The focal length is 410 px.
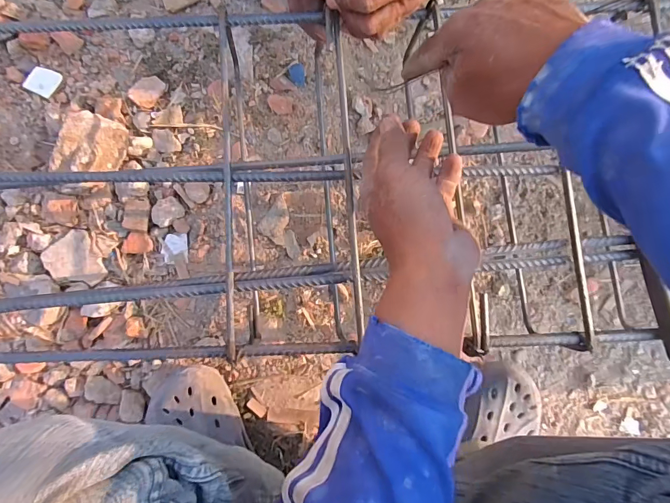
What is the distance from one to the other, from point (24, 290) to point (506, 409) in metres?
0.618

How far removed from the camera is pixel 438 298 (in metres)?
0.248

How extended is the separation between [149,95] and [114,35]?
0.310ft

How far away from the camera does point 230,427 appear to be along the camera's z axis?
49.5 cm

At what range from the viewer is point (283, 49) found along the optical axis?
52.6 centimetres

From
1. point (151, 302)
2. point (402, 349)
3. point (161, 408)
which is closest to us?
point (402, 349)

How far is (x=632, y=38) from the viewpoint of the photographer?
192 mm

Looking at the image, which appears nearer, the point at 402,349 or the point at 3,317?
the point at 402,349

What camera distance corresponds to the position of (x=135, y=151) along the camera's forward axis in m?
0.505

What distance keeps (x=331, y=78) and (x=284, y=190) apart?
0.169 meters

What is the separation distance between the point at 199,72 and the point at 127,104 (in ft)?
0.331

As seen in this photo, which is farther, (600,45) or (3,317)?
(3,317)

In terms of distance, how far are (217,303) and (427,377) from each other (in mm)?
366

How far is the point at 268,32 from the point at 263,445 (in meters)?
0.536

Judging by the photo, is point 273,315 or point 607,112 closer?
point 607,112

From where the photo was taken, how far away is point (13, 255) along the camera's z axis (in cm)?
51.6

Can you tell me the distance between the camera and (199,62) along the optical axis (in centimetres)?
51.6

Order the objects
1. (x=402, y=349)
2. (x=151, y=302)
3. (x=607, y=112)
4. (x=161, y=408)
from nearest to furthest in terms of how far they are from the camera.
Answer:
(x=607, y=112) < (x=402, y=349) < (x=161, y=408) < (x=151, y=302)

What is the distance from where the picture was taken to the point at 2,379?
512mm

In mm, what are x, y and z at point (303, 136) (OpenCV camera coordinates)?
(-43, -159, 542)

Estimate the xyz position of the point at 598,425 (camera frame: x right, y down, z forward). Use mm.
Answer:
(369, 240, 602)

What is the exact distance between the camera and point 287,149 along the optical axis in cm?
54.0

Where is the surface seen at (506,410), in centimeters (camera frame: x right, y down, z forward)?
(21.4, 19.5, 53.1)
